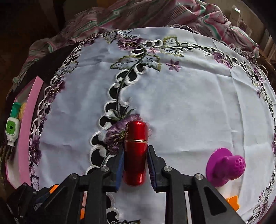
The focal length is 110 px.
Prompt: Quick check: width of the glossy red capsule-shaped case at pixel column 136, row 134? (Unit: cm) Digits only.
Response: 2.3

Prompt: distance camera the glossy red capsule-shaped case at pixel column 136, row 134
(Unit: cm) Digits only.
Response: 10.8

